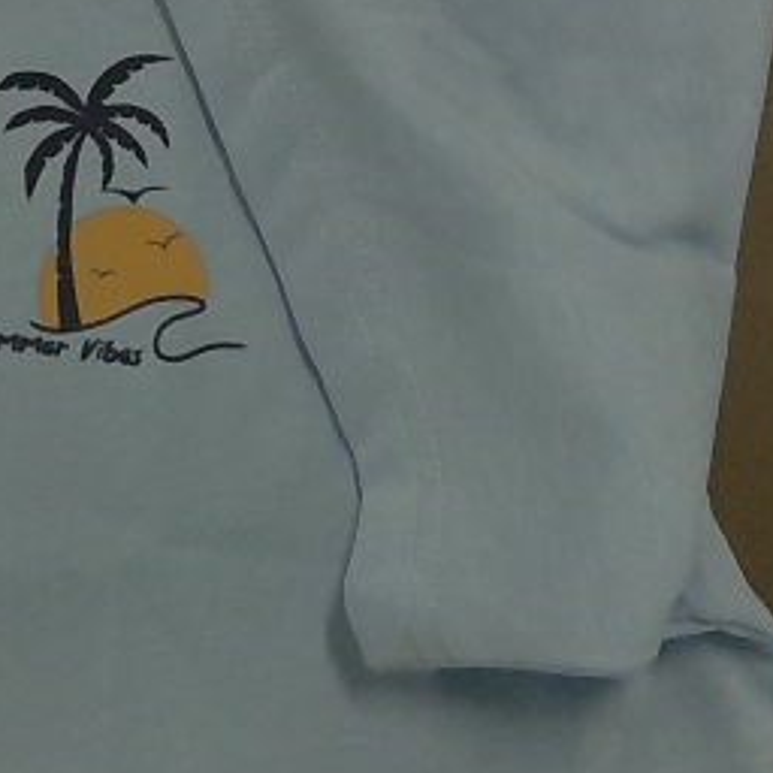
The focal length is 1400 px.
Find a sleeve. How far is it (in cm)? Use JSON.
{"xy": [472, 37], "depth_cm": 30.7}
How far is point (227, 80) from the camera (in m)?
0.306
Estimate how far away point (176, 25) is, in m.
0.309
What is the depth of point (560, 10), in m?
0.307
